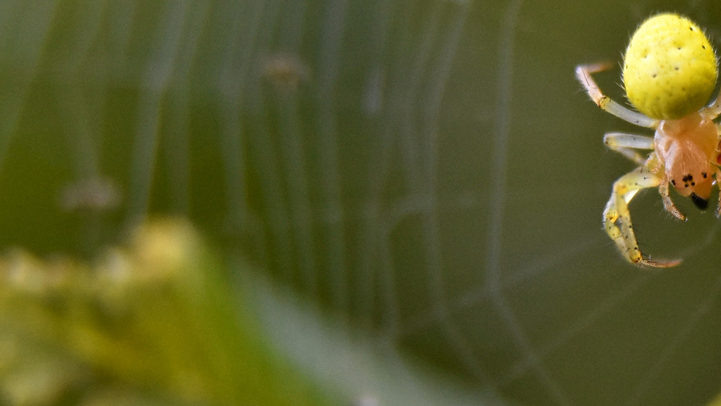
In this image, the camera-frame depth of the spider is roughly 5cm.
